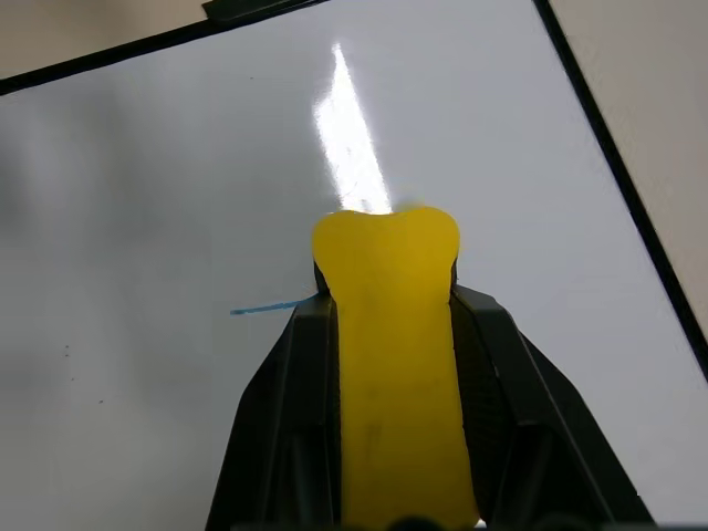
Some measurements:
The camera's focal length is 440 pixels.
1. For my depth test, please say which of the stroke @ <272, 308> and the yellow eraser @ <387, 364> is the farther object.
The stroke is farther.
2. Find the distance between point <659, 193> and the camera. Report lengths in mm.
131 millimeters or so.
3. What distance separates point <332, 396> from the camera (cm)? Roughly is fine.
Somewhere near 7 centimeters.
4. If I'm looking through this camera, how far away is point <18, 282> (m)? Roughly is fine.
About 0.12 meters.
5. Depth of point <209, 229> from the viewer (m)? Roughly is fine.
Depth: 0.13 meters.
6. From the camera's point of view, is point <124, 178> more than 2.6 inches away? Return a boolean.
true
